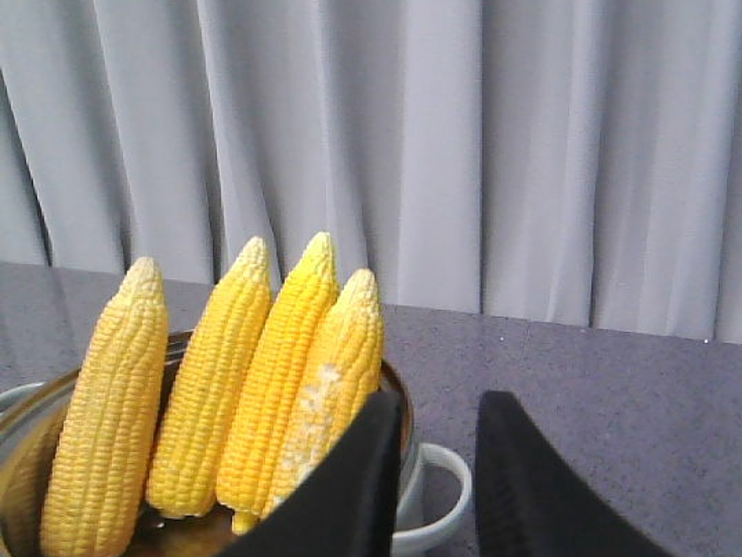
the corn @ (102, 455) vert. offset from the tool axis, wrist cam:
167 millimeters down
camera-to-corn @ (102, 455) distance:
394 millimeters
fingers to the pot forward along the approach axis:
250 millimeters
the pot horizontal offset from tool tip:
234 millimeters left
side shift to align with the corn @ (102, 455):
189 millimeters left
